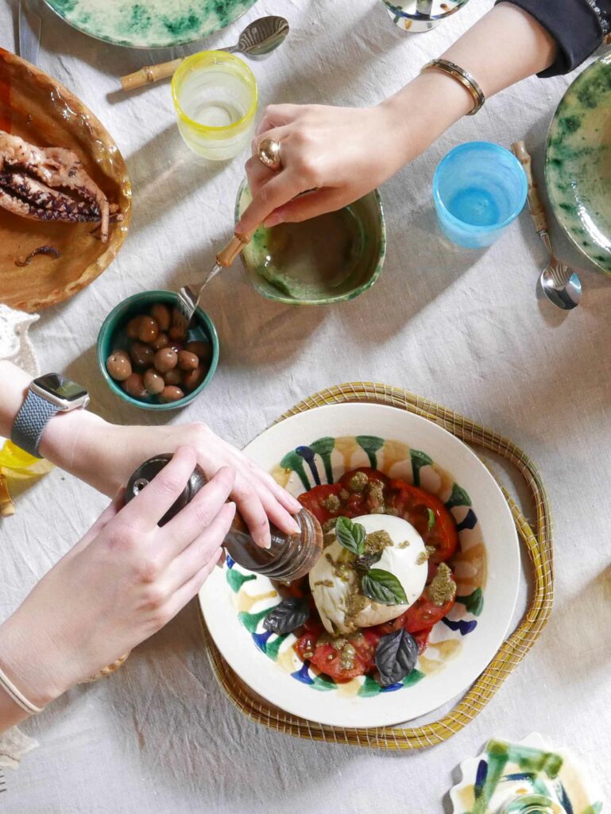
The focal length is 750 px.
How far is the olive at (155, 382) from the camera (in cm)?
93.6
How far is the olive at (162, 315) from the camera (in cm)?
95.8
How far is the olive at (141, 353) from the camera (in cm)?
95.3
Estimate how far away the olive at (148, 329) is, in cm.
95.1
